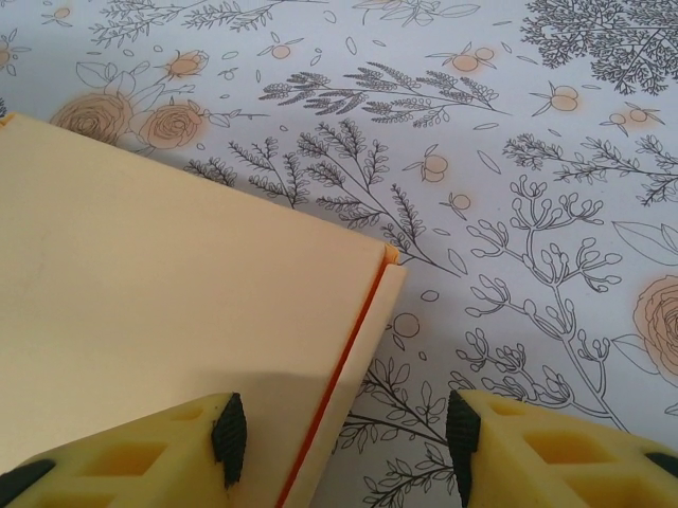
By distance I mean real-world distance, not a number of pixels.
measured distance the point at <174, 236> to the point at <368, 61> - 13.3 centimeters
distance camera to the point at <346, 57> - 20.0 centimeters
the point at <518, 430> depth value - 7.0 centimeters
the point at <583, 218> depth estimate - 15.7 centimeters
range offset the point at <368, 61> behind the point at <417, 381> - 6.1 centimeters
